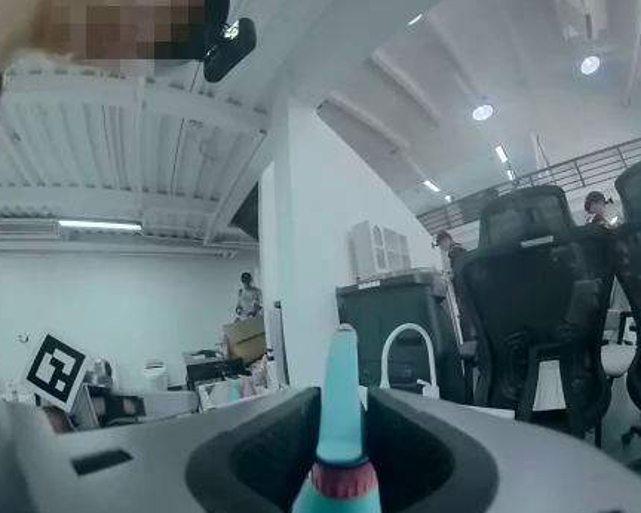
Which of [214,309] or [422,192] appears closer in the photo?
[214,309]

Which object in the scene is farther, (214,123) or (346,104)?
(346,104)

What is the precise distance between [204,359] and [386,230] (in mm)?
2423

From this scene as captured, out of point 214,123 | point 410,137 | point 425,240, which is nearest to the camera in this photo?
point 214,123

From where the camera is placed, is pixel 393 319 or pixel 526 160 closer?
pixel 393 319

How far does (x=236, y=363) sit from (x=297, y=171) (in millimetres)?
1657

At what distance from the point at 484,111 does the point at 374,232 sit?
430.9 centimetres

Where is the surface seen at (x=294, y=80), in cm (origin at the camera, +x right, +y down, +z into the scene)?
(-20.3, -122.8, 138.0)

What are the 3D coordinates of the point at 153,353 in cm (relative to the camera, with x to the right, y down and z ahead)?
(-275.9, 149.6, 304.2)

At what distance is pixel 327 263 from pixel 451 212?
17.719ft

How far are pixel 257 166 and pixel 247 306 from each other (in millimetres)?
1800

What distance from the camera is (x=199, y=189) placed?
2651mm

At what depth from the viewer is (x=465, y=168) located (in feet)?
16.251

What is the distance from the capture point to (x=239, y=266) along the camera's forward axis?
13.744ft

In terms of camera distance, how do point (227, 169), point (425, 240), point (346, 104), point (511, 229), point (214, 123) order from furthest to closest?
point (346, 104) > point (425, 240) > point (227, 169) > point (214, 123) > point (511, 229)

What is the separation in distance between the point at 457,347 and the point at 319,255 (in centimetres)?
89.9

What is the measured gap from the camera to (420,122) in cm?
489.2

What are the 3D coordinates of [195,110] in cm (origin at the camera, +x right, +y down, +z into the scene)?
(-92.7, -107.6, 142.2)

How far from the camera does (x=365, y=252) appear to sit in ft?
7.915

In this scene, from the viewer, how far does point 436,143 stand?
5019 mm

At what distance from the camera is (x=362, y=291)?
1.128 meters

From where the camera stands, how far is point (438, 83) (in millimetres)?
3854

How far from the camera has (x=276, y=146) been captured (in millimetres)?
1390
